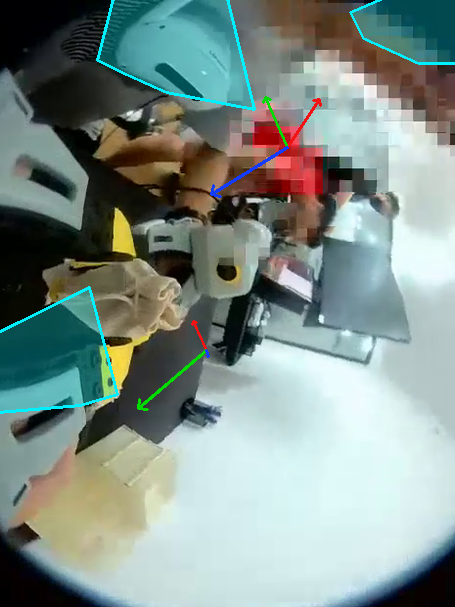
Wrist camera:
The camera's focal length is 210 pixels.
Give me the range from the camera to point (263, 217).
0.667 metres.
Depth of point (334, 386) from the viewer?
1.411 metres.
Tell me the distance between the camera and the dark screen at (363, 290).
0.670 metres.
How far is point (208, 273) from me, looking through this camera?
0.218 metres.
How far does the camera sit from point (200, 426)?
0.726 metres.
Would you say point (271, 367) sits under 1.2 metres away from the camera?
No.
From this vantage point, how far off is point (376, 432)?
0.759 metres.
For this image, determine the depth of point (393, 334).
0.514 metres.
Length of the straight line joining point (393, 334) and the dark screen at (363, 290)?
0.219 metres.
